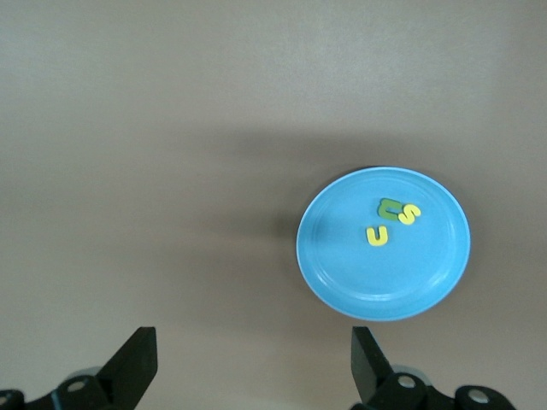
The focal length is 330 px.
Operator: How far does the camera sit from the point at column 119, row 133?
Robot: The point at column 119, row 133 sits about 0.402 m away.
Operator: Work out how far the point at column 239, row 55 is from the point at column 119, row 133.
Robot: Around 0.175 m.
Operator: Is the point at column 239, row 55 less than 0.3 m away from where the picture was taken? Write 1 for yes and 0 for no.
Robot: 0
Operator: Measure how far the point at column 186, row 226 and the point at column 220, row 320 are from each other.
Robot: I'd say 0.146 m.
